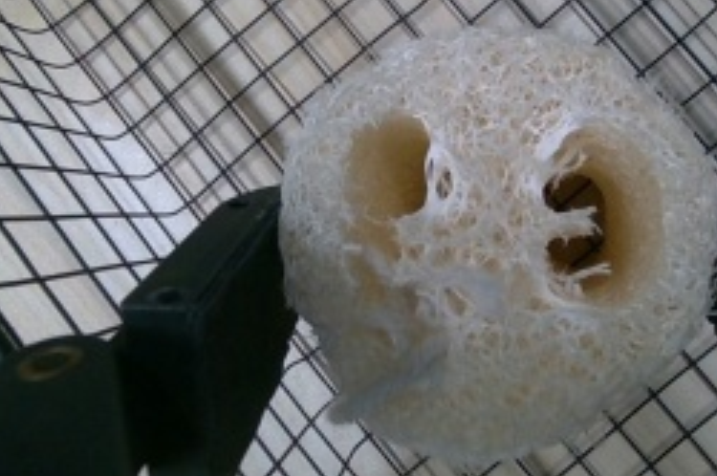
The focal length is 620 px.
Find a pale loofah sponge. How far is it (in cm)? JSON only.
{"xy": [506, 187], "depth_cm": 7.4}
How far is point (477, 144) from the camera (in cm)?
7.5
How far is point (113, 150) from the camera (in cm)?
17.2
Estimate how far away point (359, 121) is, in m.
0.078
